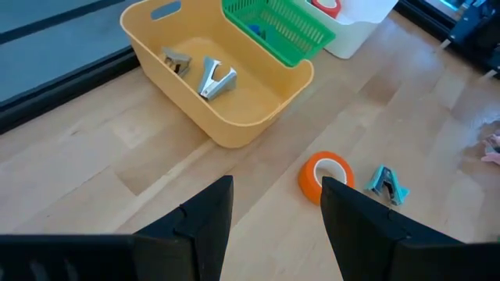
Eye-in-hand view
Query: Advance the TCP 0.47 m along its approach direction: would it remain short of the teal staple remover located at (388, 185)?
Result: Nope
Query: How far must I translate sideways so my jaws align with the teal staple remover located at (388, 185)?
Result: Right by 0.165 m
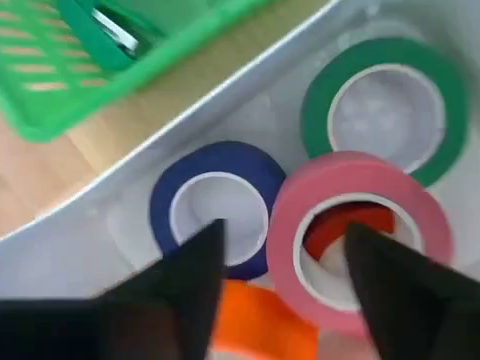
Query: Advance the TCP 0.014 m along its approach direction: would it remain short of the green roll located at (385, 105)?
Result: Yep
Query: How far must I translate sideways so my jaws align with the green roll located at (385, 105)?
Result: Right by 0.038 m
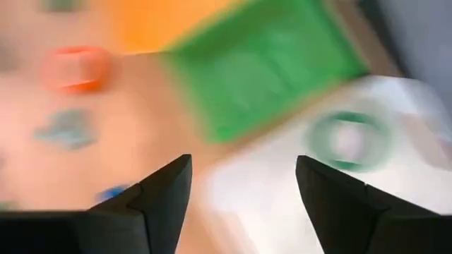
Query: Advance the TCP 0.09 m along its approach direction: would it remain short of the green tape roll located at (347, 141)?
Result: Yep
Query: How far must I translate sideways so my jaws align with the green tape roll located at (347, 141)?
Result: Right by 0.125 m
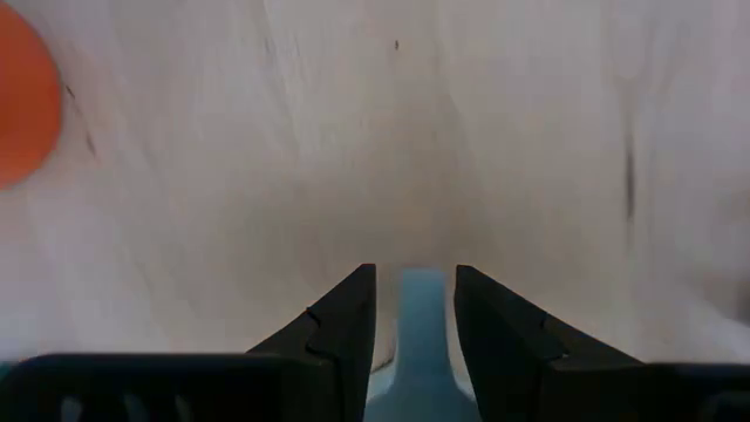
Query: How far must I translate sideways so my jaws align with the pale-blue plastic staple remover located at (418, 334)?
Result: Right by 0.003 m
